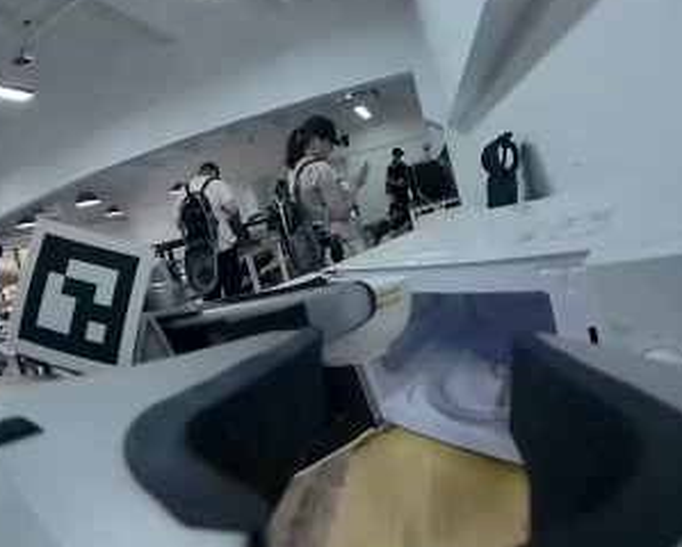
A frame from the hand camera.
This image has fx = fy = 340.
- distance camera the surface at (500, 418)
Tell me briefly.
- Roughly 38.4 cm from the viewpoint.
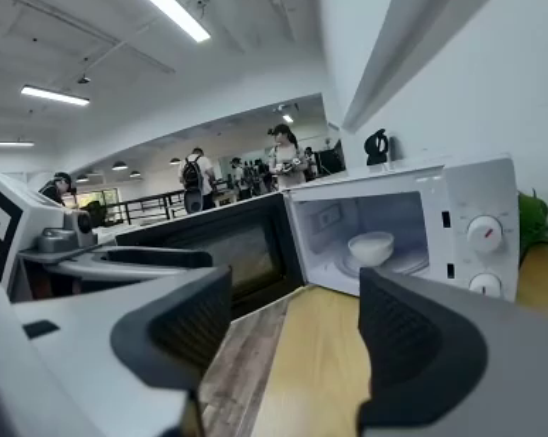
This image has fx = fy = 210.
- distance camera the surface at (133, 54)
Tell me briefly.
- Roughly 262.7 cm from the viewpoint.
